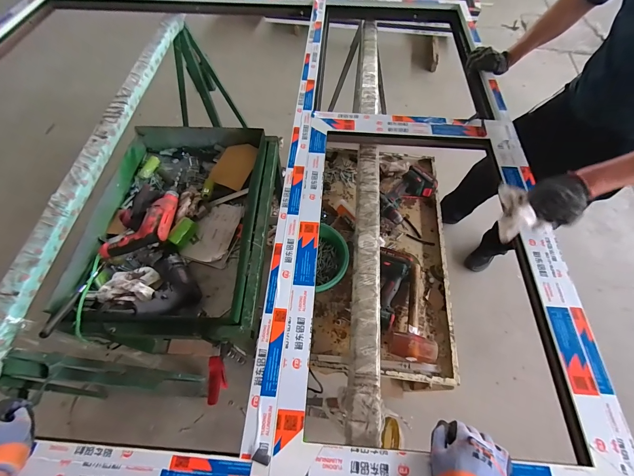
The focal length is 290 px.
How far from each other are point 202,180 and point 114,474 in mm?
820

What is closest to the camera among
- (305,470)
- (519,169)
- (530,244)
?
(305,470)

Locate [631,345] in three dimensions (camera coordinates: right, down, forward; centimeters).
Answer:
(159.2, 54.2, 148.9)

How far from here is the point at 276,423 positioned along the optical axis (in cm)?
48.9

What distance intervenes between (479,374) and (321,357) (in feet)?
3.242

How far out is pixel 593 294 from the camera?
1.636 metres

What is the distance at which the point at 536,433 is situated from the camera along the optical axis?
1.189 metres

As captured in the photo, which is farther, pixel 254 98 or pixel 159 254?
pixel 254 98

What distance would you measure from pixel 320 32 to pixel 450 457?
4.341 feet

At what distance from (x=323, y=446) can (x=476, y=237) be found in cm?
146.1

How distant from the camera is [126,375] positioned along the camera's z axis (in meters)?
1.025

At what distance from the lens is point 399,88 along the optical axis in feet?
8.248

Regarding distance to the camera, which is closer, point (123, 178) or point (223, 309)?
point (223, 309)

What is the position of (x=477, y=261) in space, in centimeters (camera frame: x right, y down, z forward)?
(86.8, 12.5, 158.6)

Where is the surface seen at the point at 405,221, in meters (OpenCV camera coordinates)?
(0.312, -0.059, 1.033)

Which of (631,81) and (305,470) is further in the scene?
(631,81)

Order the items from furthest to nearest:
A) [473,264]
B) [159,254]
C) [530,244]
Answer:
[473,264], [159,254], [530,244]

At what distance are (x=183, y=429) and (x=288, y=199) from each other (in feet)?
3.802

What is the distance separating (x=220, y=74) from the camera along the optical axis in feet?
7.739

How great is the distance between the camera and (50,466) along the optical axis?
1.500 feet

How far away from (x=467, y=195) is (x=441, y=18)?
82.2 centimetres

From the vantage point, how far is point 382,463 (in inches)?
18.27

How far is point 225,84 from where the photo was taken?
7.420 ft
